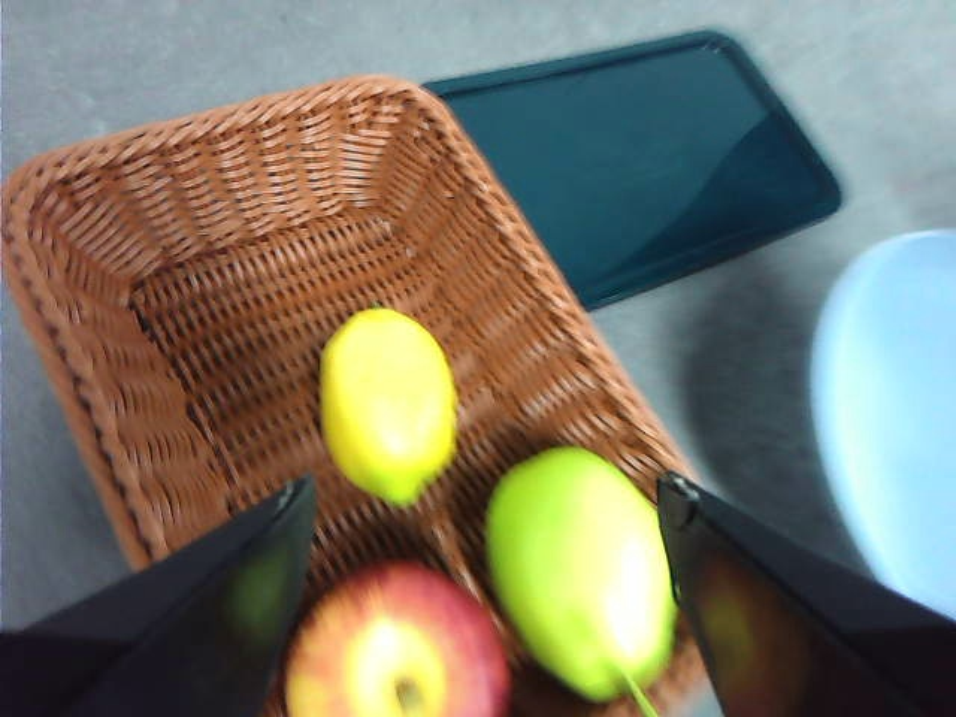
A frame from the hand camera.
Which way, left or right, should the brown wicker basket at (224, 194) be pushed, as seen from the camera, to bring it to the middle of the picture? Answer: right
Would the NumPy slice img[:, img.shape[1] // 2:] include the part of the brown wicker basket at (224, 194)? Answer: no
